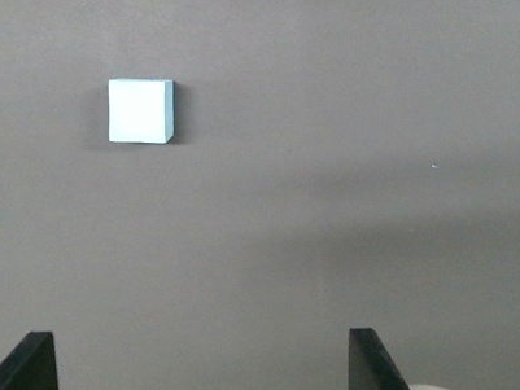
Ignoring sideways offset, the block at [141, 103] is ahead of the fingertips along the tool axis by 13.8 inches.
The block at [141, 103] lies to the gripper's left.
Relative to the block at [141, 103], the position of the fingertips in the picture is lower.
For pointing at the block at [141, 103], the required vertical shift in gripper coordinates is up.
